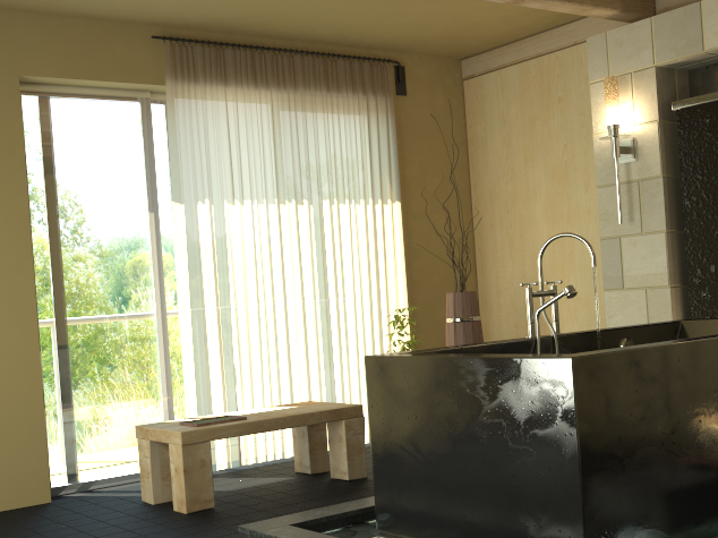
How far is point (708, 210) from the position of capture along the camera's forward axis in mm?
5508

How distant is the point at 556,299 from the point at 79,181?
2858mm

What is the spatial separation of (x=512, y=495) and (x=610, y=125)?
3020 millimetres

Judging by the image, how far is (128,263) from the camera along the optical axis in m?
5.89

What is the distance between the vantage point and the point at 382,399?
393 centimetres

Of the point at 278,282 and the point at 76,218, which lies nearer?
the point at 76,218

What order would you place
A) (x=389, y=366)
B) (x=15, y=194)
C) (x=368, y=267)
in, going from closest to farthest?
(x=389, y=366)
(x=15, y=194)
(x=368, y=267)

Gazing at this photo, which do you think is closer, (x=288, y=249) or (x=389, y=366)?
(x=389, y=366)

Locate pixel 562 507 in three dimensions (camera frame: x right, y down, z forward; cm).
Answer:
(65, 77, 322)

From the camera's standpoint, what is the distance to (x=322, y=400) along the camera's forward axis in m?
6.41

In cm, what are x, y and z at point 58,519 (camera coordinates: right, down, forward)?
(-148, 124, 486)

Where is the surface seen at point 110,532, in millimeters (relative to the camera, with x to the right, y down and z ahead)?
(-1130, 1199, 4476)

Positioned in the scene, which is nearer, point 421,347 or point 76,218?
point 76,218

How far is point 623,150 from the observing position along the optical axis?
586 centimetres

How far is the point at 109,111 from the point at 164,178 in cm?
52

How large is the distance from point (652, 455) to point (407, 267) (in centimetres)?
370

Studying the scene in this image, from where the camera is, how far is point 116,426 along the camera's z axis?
5.77 metres

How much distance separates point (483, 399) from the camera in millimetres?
3492

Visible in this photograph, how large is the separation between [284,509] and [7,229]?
2.11 meters

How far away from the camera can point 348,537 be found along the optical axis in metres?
4.05

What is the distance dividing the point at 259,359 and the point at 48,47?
2186mm

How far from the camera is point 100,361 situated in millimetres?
5733

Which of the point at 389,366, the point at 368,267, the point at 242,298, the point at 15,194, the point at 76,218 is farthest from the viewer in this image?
the point at 368,267
